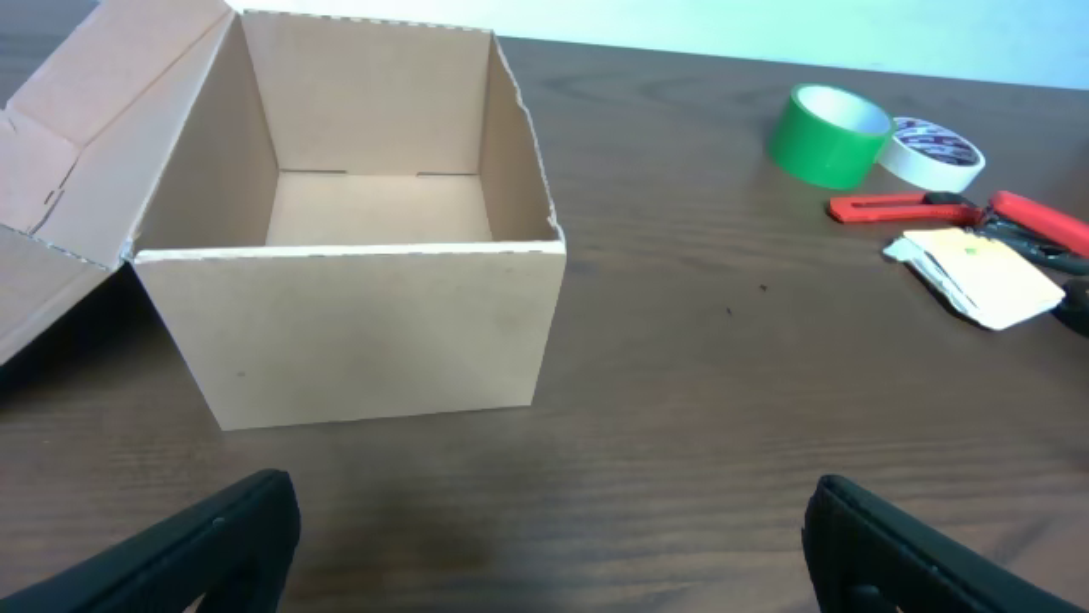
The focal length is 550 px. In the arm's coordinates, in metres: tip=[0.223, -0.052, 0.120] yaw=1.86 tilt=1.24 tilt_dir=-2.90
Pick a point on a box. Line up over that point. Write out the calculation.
Box: at (368, 332)
Spot straight below the gripper: below the picture
Offset right in the picture ≈ -0.056 m
Offset up in the picture ≈ 0.094 m
Picture right, in the arm's axes = (cos(yaw), sin(yaw)) = (cos(1.86), sin(1.86)) = (-0.285, 0.958)
Picture up, in the arm's axes = (-sin(yaw), cos(yaw)) = (-0.958, -0.285)
Move = offset right × picture right + offset up × picture up = -0.056 × (-0.285, 0.958) + 0.094 × (-0.958, -0.285) = (-0.074, -0.080) m
Target = tip + move = (0.223, -0.052) + (-0.074, -0.080) = (0.149, -0.132) m
Length of the move = √((-0.074)² + (-0.080)²) = 0.109 m
Lined up before the move (within 0.02 m)? 0.109 ≥ 0.02, so no
